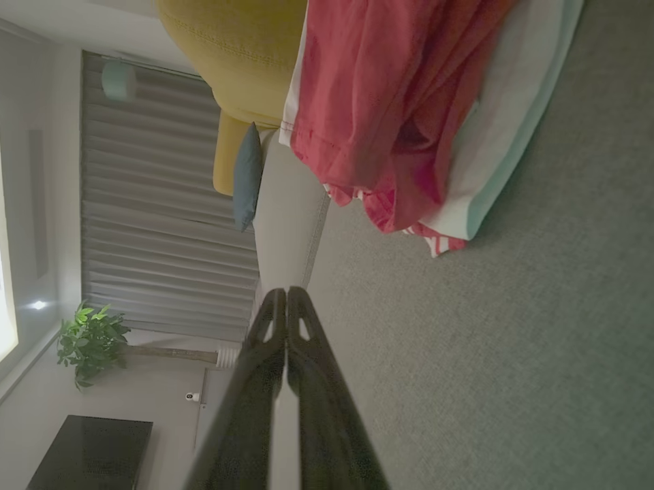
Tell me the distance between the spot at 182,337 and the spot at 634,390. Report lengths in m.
4.476

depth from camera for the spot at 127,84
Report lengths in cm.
278.7

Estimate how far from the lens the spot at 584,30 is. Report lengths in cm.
14.6

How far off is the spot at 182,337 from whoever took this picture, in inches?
157.2

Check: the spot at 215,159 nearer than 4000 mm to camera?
Yes

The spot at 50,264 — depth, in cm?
323.1

